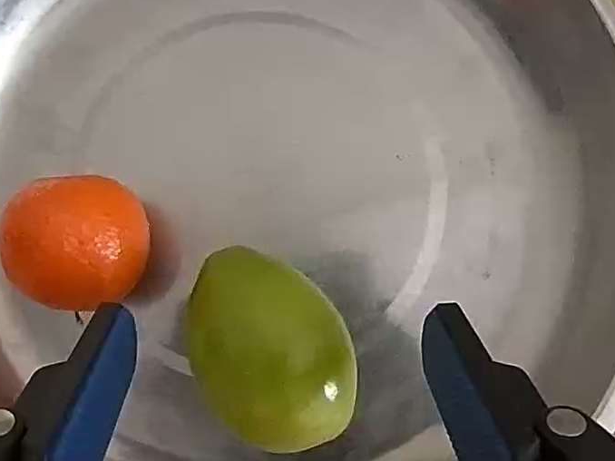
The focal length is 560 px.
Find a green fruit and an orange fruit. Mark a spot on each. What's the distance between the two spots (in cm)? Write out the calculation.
Green fruit: at (269, 348), depth ≈ 12.0 cm
Orange fruit: at (73, 241), depth ≈ 12.5 cm
Offset in the image plane ≈ 5.2 cm
Depth offset = 12.5 - 12.0 = 0.5 cm
Distance = sqrt(offset in the image plane^2 + depth offset^2) = sqrt(5.2^2 + 0.5^2) = 5.2 cm
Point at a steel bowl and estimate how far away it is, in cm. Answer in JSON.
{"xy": [335, 56], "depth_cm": 17.3}
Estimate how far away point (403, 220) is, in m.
0.160
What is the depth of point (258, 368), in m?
0.120
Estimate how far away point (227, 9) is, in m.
0.177
